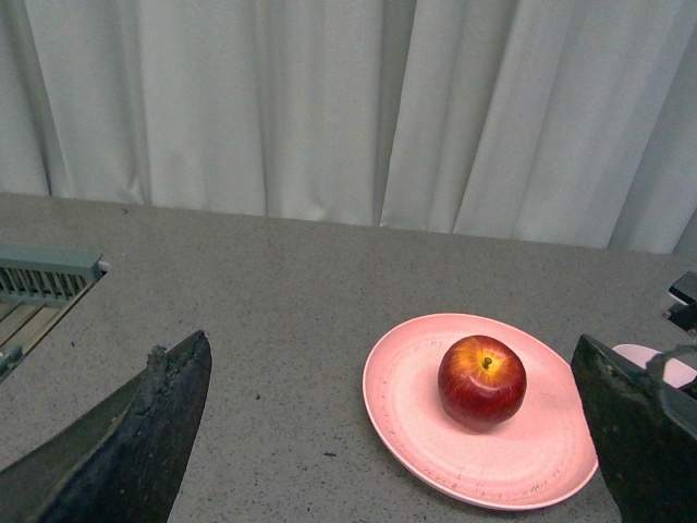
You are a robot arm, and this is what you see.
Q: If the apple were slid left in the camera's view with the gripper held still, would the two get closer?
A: yes
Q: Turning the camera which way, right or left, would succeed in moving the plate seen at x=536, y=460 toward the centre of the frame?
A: right
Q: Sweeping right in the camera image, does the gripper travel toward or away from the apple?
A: toward
